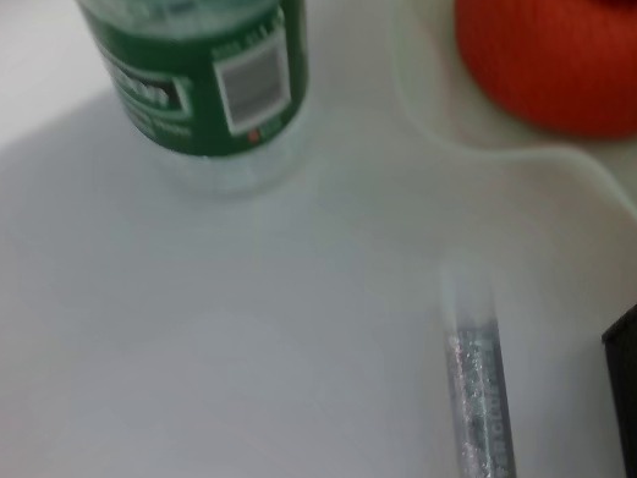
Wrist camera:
Is the spot at 527,240 at less than 50 cm from the camera?
[A] No
[B] Yes
Answer:
B
does the spot at 23,443 sit closer to the lens than the spot at 361,67 does
[A] No
[B] Yes
Answer:
B
From the camera's point of view, is the spot at 280,61 or the spot at 582,169 farther away?
[A] the spot at 280,61
[B] the spot at 582,169
Answer:
B
depth of the spot at 245,7
[A] 30 cm
[B] 10 cm
[C] 6 cm
[D] 17 cm
Answer:
D
What's the 3D distance the spot at 111,110 to the spot at 245,7?
[A] 7 cm
[B] 16 cm
[C] 10 cm
Answer:
C
What's the depth to the spot at 111,110?
[A] 26 cm
[B] 42 cm
Answer:
A
What's the spatial distance between the spot at 361,67 and the spot at 527,240?
[A] 6 cm
[B] 8 cm
Answer:
B
Give an estimate of the distance between the spot at 23,443 and the spot at 582,169.
[A] 9 cm
[B] 19 cm
[C] 5 cm
[D] 40 cm
Answer:
B
